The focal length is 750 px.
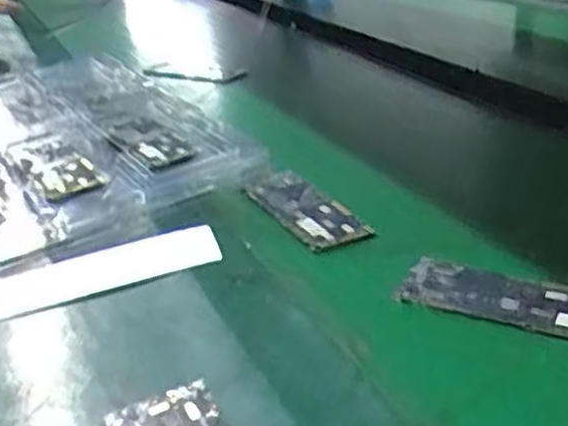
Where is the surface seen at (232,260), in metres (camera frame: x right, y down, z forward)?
(-0.029, 0.027, 0.429)

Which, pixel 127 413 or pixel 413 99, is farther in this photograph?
pixel 413 99

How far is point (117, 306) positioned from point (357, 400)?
0.151 m

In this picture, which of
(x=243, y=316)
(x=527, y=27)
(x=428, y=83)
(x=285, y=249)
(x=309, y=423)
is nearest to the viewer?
(x=309, y=423)

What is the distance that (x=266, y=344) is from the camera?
0.360 metres

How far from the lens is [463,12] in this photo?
3.858 feet

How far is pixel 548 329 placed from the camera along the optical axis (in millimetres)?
364

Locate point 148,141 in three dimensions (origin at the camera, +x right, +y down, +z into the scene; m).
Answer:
(-0.105, -0.056, 0.582)

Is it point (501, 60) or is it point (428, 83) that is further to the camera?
point (501, 60)

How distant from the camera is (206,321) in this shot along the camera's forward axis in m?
0.383

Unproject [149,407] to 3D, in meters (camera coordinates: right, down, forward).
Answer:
(-0.058, 0.084, 0.323)

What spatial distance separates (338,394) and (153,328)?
11.1 centimetres

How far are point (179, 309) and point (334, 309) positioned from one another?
0.081 m

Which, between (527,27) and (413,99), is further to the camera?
(527,27)

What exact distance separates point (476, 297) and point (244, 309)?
0.122 metres

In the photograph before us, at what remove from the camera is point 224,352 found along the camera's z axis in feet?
1.173

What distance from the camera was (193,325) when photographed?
382mm

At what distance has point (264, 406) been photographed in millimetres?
321

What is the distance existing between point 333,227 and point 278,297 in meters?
0.087

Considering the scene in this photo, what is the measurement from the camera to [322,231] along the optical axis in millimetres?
468

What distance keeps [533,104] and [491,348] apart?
39.2 cm

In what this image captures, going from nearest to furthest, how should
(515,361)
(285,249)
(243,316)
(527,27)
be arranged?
(515,361) → (243,316) → (285,249) → (527,27)

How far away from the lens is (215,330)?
376mm
